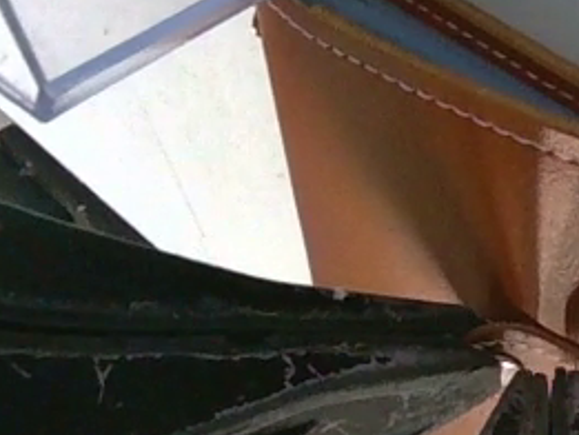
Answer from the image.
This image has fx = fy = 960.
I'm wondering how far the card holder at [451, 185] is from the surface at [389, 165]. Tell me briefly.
approx 1.3 centimeters
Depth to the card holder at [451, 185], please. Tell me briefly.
That's 14.2 centimeters.
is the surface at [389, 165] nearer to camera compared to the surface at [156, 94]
yes
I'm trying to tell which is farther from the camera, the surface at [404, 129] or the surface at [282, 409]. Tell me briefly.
The surface at [404, 129] is more distant.
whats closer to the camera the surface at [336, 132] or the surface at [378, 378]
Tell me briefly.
The closer one is the surface at [378, 378].
